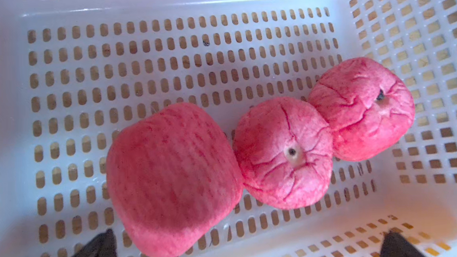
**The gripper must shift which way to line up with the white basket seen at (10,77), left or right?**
With respect to the fingers, the white basket seen at (10,77) is located on the left.

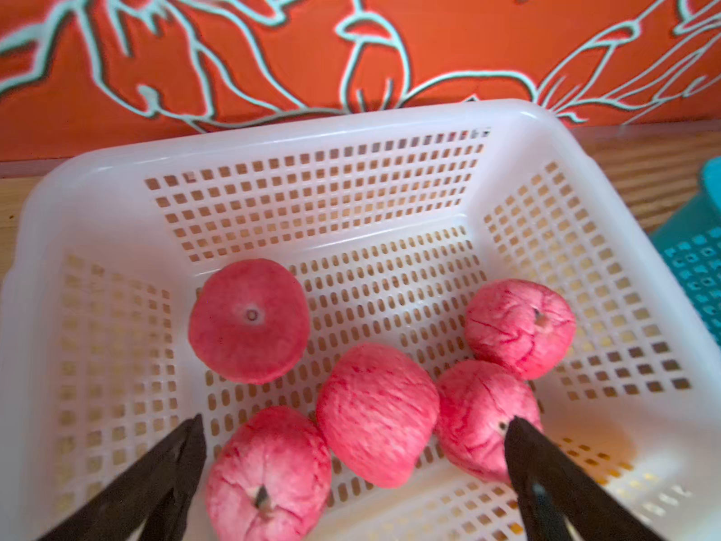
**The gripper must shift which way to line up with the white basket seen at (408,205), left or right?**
With respect to the fingers, the white basket seen at (408,205) is located on the right.

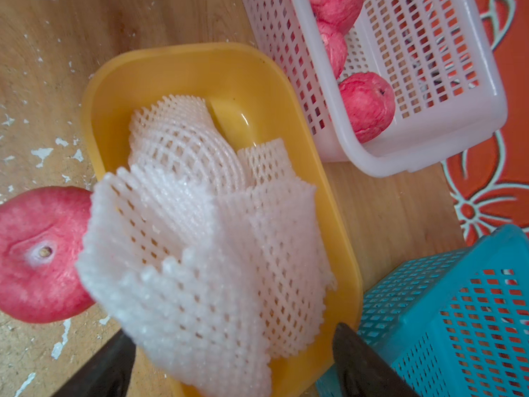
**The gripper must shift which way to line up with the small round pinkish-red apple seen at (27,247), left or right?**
With respect to the fingers, the small round pinkish-red apple seen at (27,247) is located on the left.

